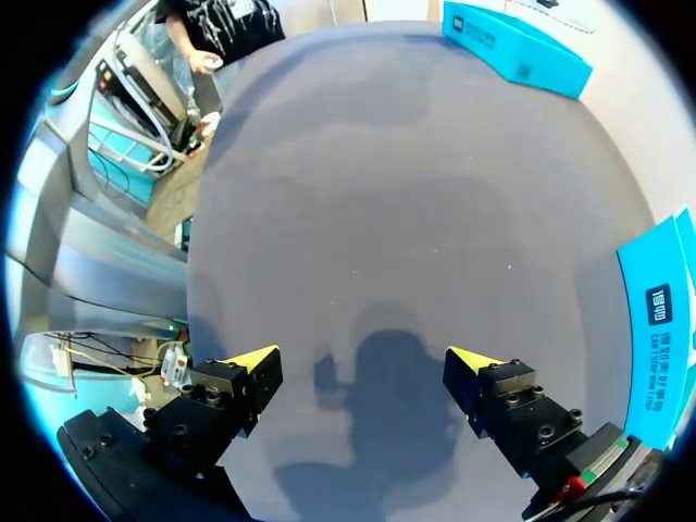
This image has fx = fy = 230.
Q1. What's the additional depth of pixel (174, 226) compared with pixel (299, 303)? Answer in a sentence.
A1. The range offset of pixel (174, 226) beyond pixel (299, 303) is 41.0in.

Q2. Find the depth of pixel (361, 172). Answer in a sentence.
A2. Pixel (361, 172) has a depth from the camera of 10.3in.

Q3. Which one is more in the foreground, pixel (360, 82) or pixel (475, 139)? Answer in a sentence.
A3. Depth-wise, of pixel (360, 82) and pixel (475, 139), the nearer is pixel (475, 139).

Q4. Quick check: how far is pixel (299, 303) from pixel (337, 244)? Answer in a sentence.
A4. Going straight from pixel (299, 303) to pixel (337, 244) covers 2.9in.

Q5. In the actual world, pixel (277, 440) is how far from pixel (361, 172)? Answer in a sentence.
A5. The 3D distance between pixel (277, 440) and pixel (361, 172) comes to 13.1in.

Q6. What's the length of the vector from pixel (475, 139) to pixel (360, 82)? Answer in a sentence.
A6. The real-world distance between pixel (475, 139) and pixel (360, 82) is approximately 9.4in.

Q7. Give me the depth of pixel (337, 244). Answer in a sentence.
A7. The distance from the camera to pixel (337, 244) is 9.5in.

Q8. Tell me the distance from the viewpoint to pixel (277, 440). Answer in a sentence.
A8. The range from the camera to pixel (277, 440) is 7.5in.

